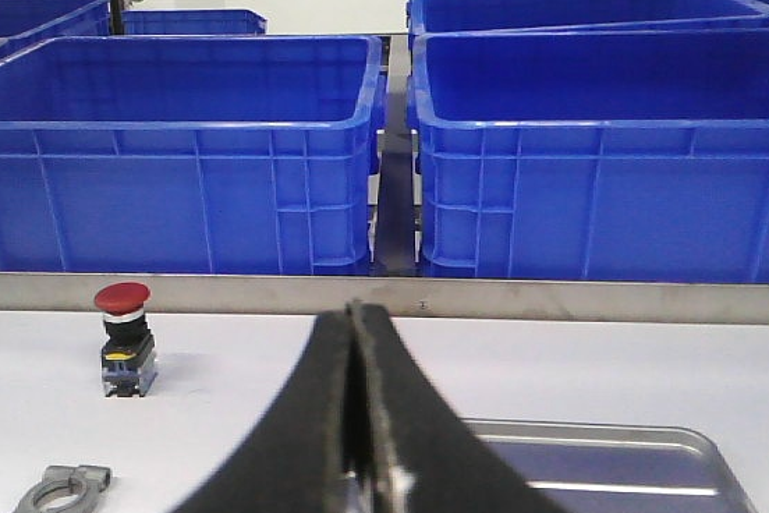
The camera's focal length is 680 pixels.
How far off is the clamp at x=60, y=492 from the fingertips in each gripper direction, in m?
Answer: left by 0.167, down by 0.246, forward by 0.213
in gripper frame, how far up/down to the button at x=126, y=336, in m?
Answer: down by 0.212
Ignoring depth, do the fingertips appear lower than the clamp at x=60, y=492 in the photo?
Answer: no
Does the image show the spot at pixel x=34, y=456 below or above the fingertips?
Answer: below
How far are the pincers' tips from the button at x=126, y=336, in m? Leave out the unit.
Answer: 0.416
